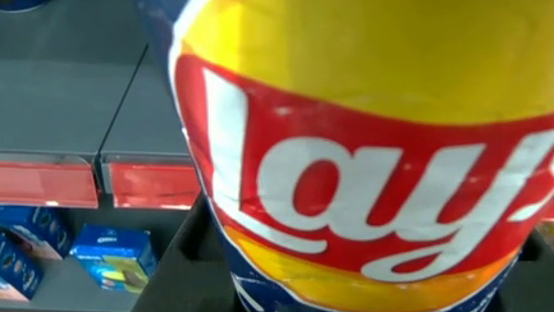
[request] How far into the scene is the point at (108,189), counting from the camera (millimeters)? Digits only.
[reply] 377
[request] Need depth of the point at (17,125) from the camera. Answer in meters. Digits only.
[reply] 0.399
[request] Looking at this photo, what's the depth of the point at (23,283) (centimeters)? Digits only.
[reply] 67.9
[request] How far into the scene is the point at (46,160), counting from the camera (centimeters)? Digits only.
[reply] 37.1
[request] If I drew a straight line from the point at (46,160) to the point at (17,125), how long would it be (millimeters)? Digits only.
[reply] 58
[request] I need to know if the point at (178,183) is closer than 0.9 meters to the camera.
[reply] yes
